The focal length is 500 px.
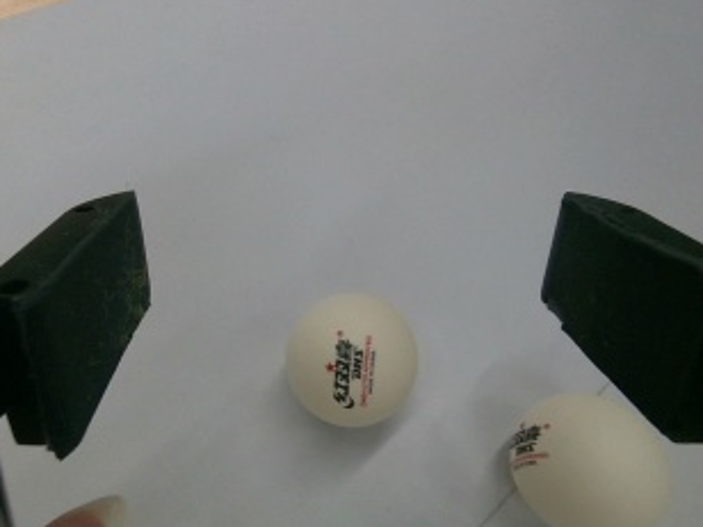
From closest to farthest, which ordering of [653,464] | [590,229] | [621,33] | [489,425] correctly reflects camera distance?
[590,229] → [653,464] → [489,425] → [621,33]

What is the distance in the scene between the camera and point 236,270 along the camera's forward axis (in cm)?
18.2

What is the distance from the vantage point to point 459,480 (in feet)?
0.52

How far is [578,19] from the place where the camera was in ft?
1.01

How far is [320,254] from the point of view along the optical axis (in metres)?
0.19

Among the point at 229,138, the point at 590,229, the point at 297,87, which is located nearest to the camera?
the point at 590,229

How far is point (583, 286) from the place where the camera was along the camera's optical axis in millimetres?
93

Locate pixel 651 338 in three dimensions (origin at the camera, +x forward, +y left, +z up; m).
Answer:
(0.079, -0.046, -0.012)

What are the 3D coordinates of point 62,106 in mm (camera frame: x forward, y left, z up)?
(210, 128, 70)

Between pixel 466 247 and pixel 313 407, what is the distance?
10.0cm

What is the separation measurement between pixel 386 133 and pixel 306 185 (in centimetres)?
5.0

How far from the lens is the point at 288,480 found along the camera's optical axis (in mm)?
149

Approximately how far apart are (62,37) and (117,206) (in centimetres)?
20.3

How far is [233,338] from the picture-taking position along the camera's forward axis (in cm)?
16.9

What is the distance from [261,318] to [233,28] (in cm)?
16.6

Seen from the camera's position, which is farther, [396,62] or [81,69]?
[396,62]

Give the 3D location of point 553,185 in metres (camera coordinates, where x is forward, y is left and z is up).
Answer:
(0.232, -0.091, 0.035)

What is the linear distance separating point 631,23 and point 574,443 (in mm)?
288

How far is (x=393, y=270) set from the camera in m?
0.19

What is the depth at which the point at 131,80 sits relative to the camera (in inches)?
8.82

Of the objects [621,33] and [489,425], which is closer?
[489,425]

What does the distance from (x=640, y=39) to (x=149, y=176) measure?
29.4cm

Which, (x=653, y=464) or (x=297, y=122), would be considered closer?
(x=653, y=464)
